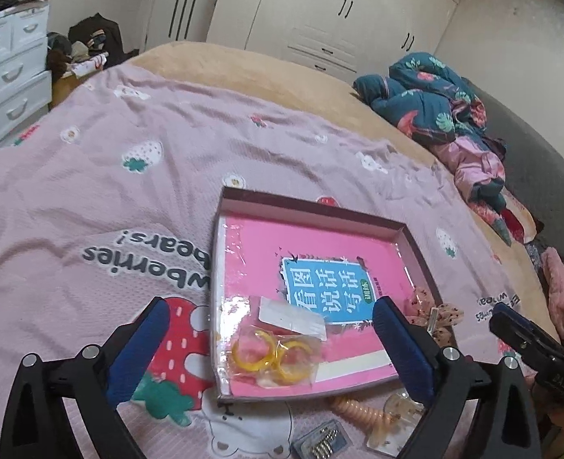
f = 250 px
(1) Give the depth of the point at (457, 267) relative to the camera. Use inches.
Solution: 16.5 inches
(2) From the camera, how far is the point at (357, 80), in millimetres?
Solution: 1201 millimetres
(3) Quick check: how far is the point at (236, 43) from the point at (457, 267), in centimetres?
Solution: 255.9 centimetres
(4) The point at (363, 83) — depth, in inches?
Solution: 46.7 inches
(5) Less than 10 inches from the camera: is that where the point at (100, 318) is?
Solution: yep
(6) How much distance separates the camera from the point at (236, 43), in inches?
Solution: 76.1 inches
